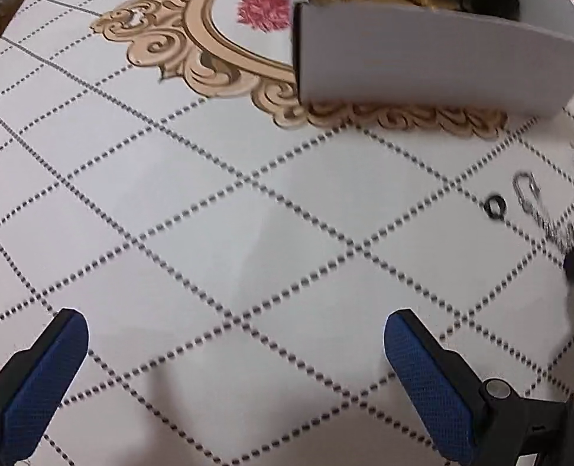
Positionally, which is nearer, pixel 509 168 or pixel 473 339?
pixel 473 339

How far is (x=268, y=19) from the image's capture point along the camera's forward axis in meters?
0.212

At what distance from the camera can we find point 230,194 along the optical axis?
0.570ft

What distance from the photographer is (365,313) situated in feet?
0.515

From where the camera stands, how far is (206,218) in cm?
17.0

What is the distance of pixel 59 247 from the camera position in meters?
0.164

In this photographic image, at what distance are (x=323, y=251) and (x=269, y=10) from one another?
6.70 inches

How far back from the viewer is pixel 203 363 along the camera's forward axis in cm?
14.9

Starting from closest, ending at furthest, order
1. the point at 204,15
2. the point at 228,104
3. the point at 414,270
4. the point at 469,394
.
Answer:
the point at 469,394
the point at 414,270
the point at 228,104
the point at 204,15

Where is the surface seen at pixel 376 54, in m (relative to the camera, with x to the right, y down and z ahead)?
(0.044, -0.081, 0.150)

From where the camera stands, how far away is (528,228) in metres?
0.169

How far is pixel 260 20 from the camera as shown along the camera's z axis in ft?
0.695

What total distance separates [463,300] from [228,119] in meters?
0.152

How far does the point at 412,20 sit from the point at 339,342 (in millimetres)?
141

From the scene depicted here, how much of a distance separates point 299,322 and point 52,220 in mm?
141

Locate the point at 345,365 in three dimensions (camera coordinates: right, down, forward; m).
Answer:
(0.027, 0.058, 0.150)

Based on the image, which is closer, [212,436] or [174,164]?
[212,436]

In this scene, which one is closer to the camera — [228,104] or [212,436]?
[212,436]

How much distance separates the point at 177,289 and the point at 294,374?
0.065 metres

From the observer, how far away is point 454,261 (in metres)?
0.164

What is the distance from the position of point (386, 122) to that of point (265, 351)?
132 millimetres

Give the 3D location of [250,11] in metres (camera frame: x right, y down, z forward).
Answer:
(-0.021, -0.151, 0.215)

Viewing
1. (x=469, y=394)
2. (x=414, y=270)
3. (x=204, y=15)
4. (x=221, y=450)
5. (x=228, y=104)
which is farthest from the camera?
(x=204, y=15)
